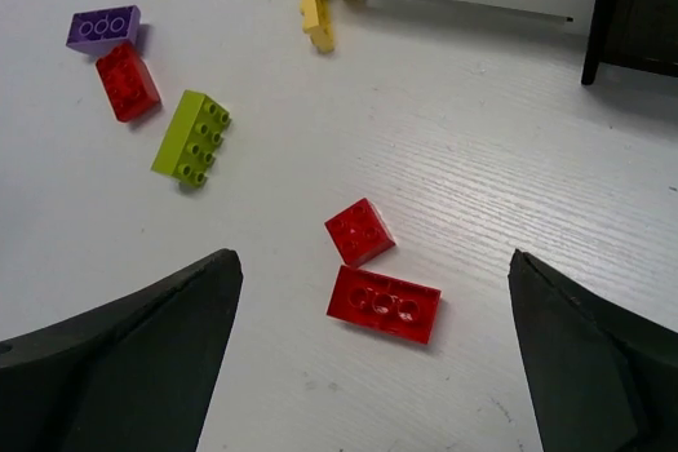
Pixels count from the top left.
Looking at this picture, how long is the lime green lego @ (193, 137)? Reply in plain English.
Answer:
About 2.4 in.
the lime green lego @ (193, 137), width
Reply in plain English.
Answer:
Somewhere near 1.4 in.
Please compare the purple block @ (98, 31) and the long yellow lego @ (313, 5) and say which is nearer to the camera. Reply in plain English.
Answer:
The long yellow lego is closer.
